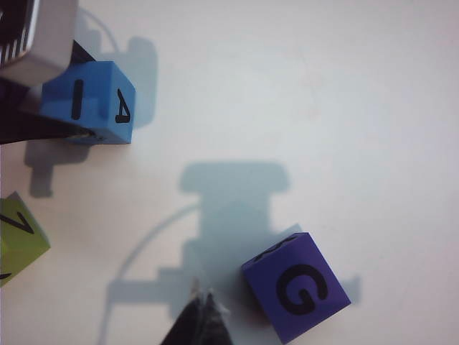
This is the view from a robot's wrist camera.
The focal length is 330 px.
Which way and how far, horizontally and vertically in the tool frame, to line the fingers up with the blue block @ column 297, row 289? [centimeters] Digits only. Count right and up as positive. (5, -9)
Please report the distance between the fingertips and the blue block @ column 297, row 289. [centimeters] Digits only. 13
